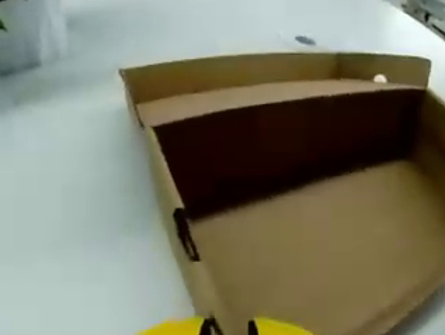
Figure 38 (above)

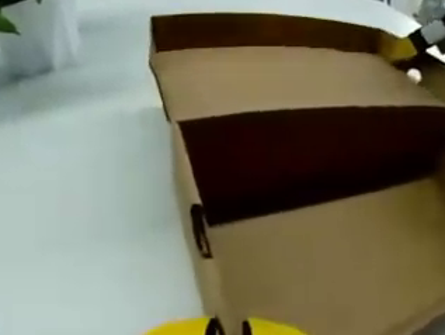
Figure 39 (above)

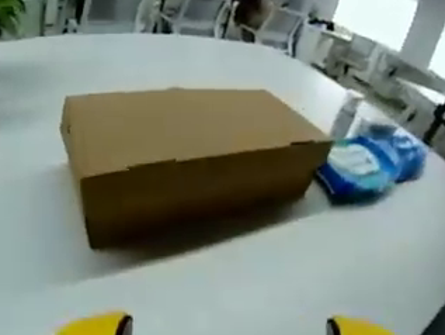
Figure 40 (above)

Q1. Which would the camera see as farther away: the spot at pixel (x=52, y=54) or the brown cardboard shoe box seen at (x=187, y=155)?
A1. The spot at pixel (x=52, y=54)

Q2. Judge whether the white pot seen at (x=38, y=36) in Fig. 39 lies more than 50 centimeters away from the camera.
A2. No

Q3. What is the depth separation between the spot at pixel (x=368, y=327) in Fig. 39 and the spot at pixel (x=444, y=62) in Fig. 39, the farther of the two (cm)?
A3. ~9.4 centimeters

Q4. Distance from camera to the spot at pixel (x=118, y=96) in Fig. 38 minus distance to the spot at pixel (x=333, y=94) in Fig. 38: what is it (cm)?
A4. ~11.9 centimeters

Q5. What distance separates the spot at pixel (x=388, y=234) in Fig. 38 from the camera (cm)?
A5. ~23.4 centimeters

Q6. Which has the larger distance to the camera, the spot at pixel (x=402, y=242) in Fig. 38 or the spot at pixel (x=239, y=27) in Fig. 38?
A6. The spot at pixel (x=239, y=27) in Fig. 38

